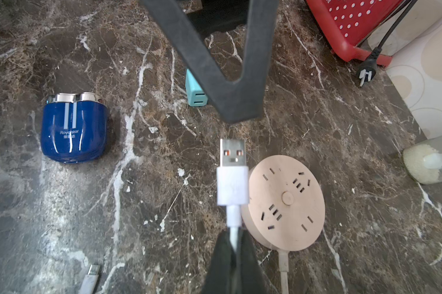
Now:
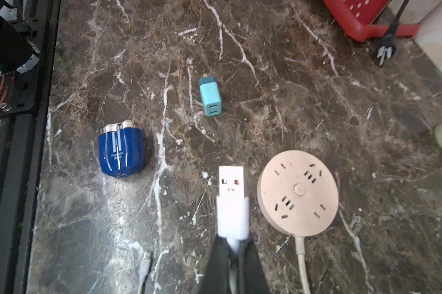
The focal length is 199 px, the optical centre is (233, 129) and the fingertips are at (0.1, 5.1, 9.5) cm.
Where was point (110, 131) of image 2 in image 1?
[64, 101]
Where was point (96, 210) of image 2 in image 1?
[24, 204]
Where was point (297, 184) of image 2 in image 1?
[285, 192]
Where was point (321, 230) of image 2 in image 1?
[308, 244]
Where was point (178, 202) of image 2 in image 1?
[144, 203]
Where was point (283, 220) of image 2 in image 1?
[269, 231]
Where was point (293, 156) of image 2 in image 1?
[282, 161]
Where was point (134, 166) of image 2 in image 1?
[91, 151]
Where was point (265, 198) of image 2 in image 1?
[251, 204]
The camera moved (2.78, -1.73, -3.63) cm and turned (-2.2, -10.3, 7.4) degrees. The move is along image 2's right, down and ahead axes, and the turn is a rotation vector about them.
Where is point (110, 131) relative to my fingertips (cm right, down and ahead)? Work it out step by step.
Match in image 1: (64, 101)
Lens distortion: small, but non-square pixels can throw off triangulation
Estimated depth ≈ 26.8 cm
Right of the camera = (x - centre x) · depth / focal length = (110 - 233) · 26.8 / 199 = -16.6 cm
Down from the camera = (y - centre y) · depth / focal length = (131 - 129) · 26.8 / 199 = 0.3 cm
Offset = (right, down, depth) - fingertips = (-16.6, 0.3, 26.8) - (0.1, 5.1, 9.5) = (-16.7, -4.8, 17.3) cm
Between the fingers? no
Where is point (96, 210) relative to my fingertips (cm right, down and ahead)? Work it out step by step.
Match in image 1: (24, 204)
Lens distortion: small
Corrected for the turn = (24, 204) rotated by (2.2, 10.3, -7.4) degrees = (99, 205)
Parallax in y = 205 - 210 = -5 px, too small to triangulate
Estimated depth ≈ 25.9 cm
Right of the camera ≈ -17.9 cm
Down from the camera ≈ 9.9 cm
Offset = (right, down, depth) - fingertips = (-17.9, 9.9, 25.9) - (0.1, 5.1, 9.5) = (-18.0, 4.8, 16.4) cm
Between the fingers? no
